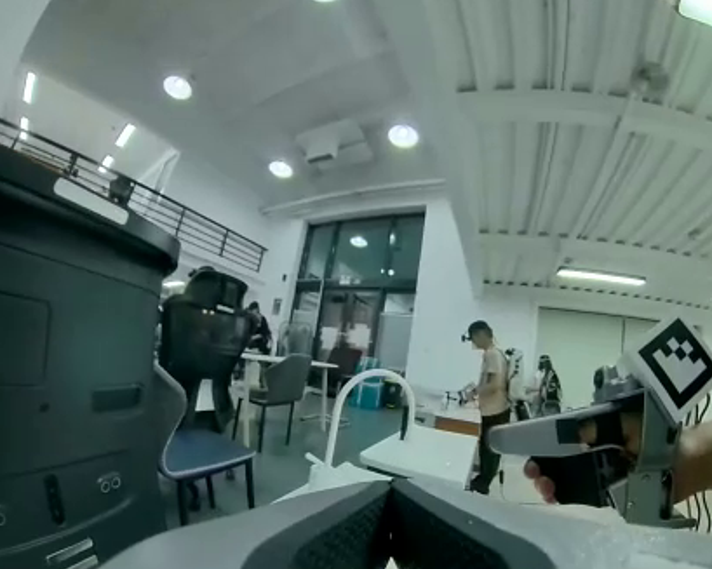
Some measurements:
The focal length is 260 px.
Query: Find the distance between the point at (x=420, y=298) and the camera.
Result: About 497 cm.
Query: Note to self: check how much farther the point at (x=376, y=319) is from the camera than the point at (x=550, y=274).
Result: About 196 cm.
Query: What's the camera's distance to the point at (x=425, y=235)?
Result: About 535 cm.
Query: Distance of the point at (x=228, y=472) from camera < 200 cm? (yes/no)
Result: Yes.
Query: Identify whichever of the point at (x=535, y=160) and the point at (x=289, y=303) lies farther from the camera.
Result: The point at (x=289, y=303).
